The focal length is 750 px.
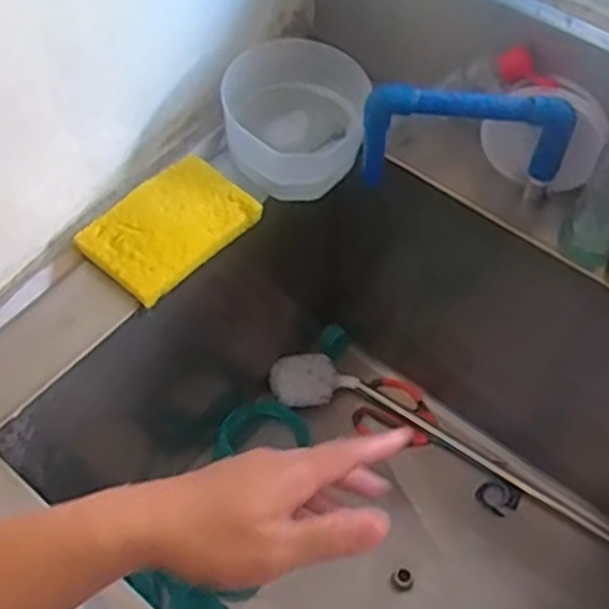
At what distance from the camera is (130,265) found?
64.8 cm

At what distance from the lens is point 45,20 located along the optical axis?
553 mm

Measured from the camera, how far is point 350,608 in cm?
87.2

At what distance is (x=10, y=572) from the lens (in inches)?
13.91

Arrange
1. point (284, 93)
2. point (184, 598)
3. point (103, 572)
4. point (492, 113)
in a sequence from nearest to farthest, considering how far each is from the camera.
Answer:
1. point (103, 572)
2. point (492, 113)
3. point (284, 93)
4. point (184, 598)

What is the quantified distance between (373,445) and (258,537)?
0.291 ft

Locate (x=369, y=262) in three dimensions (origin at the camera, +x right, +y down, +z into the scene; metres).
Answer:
(0.091, -0.058, 1.048)

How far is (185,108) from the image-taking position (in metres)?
0.755

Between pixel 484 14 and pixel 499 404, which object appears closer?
pixel 484 14

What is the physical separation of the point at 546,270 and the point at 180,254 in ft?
1.858

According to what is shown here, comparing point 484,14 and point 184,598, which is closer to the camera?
point 484,14

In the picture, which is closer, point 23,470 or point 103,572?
point 103,572

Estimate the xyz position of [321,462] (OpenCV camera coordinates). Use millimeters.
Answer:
(9, 86, 403)

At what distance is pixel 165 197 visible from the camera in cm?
68.0

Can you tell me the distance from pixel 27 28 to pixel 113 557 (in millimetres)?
379

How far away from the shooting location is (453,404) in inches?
41.61

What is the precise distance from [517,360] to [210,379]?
1.387 ft

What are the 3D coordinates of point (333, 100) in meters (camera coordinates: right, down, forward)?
(0.029, -0.203, 0.758)

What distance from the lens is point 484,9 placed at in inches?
26.37

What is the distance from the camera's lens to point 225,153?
75.9cm

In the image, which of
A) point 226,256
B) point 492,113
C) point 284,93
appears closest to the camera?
point 492,113

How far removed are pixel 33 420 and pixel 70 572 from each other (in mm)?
274

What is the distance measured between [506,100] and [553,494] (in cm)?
54.8
